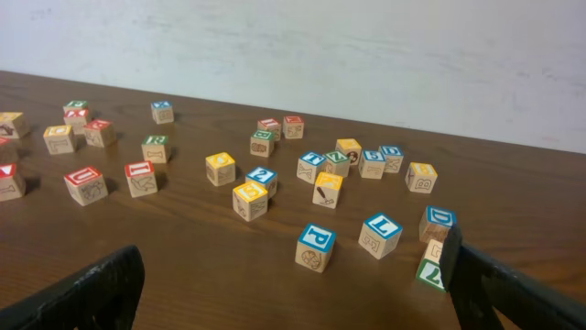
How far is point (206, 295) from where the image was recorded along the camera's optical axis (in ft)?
0.86

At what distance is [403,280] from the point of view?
0.29 m

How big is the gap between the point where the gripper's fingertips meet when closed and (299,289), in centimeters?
19.8

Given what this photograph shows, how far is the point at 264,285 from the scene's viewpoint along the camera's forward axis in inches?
10.84

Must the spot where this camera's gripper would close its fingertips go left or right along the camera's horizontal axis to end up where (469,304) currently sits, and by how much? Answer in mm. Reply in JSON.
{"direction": "right", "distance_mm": 52}

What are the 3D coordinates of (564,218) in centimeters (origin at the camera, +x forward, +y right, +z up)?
(39.8, 37.1, -7.4)

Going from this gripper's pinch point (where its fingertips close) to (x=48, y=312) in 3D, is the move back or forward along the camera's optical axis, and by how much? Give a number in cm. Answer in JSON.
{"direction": "back", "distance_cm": 3.6}

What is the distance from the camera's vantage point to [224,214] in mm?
350

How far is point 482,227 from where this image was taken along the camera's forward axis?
0.37 m

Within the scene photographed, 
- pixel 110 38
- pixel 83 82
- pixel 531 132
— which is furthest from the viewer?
pixel 83 82

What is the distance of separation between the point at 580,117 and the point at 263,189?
2.001ft

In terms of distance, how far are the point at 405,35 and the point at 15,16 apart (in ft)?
2.62

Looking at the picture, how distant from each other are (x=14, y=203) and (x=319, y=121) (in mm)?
472

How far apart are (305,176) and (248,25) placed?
32.6cm

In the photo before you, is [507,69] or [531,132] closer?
[507,69]

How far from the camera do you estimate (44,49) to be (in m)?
0.65

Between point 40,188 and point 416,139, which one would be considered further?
point 416,139

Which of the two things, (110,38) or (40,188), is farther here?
(110,38)

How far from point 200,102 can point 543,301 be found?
63.5cm

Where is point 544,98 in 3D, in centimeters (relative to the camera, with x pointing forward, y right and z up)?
(53.5, 46.3, 11.9)

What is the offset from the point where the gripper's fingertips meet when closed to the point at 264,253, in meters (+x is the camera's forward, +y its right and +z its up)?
(0.212, -0.027, -0.058)

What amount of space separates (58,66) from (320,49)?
1.950ft

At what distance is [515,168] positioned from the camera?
503 mm

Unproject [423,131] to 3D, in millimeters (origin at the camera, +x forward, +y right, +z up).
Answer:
(598, 269, 65)

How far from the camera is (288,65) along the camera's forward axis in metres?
0.58

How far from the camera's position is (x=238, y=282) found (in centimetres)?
27.5

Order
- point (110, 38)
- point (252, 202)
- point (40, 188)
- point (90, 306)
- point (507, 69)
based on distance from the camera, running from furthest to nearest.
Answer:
point (110, 38), point (507, 69), point (40, 188), point (252, 202), point (90, 306)
